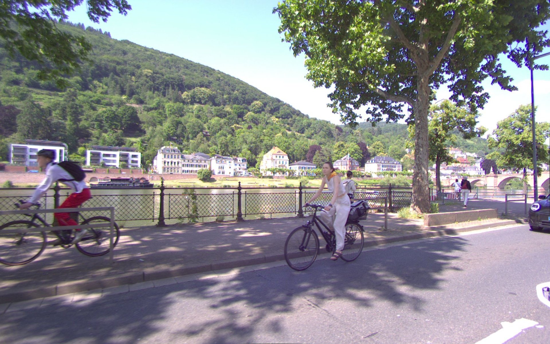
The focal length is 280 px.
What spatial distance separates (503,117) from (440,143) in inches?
446

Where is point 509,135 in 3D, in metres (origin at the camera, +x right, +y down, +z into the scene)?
(21.30, -3.41, 25.88)

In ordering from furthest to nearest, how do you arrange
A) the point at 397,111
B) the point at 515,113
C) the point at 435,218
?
the point at 515,113 > the point at 397,111 > the point at 435,218

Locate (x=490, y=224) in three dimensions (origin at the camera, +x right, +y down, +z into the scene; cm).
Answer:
(676, 152, 892)

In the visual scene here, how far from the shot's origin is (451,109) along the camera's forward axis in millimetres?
19844

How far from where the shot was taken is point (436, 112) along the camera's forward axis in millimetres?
20568

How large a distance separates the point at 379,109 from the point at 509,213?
26.8 ft

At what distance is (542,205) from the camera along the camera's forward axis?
8614 mm

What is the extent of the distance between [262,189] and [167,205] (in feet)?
10.8

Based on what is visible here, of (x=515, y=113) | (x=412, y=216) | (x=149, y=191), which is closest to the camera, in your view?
(x=149, y=191)

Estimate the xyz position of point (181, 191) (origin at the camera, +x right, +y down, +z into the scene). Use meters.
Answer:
(-3.00, 0.51, 8.80)

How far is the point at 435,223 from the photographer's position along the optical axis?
27.5 feet

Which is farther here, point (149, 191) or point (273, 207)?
point (273, 207)

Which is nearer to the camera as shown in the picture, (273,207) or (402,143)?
(273,207)

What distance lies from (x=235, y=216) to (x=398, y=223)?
198 inches

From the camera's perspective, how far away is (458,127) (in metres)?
20.3

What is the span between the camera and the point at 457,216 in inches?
377

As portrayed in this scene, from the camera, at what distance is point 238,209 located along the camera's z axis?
972cm

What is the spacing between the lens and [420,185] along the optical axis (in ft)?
36.0

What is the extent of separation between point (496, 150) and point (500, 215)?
71.8 feet

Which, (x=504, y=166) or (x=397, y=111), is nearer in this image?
(x=397, y=111)

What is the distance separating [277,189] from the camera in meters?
10.5

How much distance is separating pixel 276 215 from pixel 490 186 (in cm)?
2545
